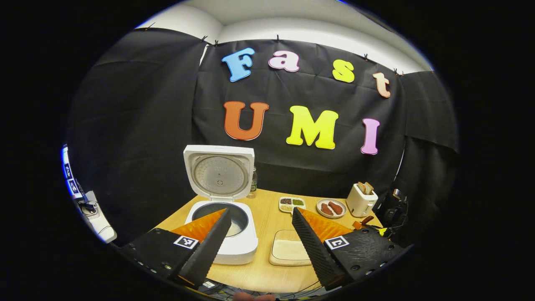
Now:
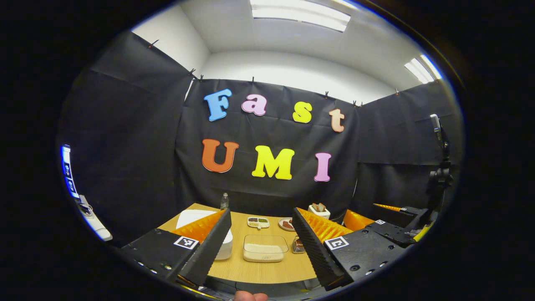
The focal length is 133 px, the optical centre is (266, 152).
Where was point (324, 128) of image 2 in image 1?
[369, 90]
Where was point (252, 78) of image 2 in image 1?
[277, 37]
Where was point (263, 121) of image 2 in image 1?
[297, 78]
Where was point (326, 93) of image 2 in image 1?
[365, 56]
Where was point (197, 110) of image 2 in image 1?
[215, 73]
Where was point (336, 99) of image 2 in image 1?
[377, 63]
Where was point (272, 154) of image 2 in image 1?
[311, 117]
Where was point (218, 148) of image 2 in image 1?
[244, 111]
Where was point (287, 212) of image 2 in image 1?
[327, 192]
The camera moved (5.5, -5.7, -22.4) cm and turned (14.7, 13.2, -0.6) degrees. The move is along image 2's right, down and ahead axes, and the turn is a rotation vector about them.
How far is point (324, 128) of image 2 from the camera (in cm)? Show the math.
Match in image 1: (369, 90)
Lens distortion: too large to triangulate
Depth by eye ~ 120.8 cm
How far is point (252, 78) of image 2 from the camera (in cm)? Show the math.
Match in image 1: (277, 37)
Lens distortion: too large to triangulate
Depth by eye ~ 126.5 cm
